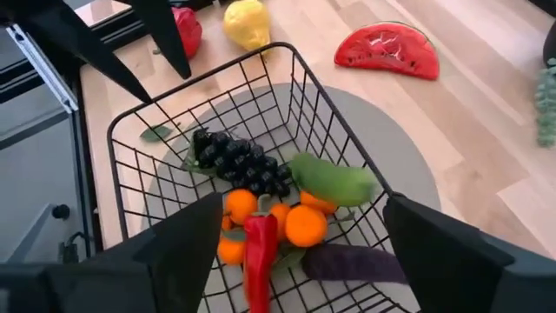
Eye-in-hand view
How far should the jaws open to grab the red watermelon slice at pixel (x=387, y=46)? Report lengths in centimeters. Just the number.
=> 6.9
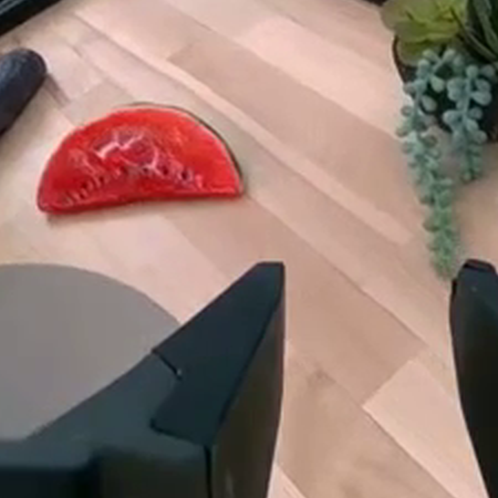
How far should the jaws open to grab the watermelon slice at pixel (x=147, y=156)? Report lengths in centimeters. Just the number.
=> 6.8
